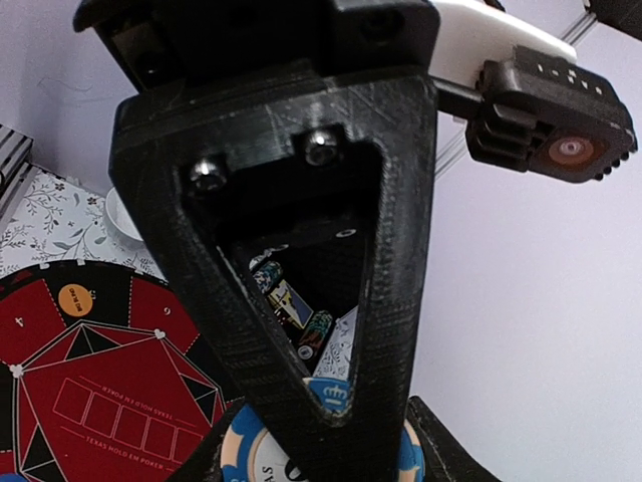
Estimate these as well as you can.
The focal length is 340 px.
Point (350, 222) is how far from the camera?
Somewhere near 84 millimetres.

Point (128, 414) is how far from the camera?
Somewhere near 319 millimetres.

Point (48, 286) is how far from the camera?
Somewhere near 340 millimetres.

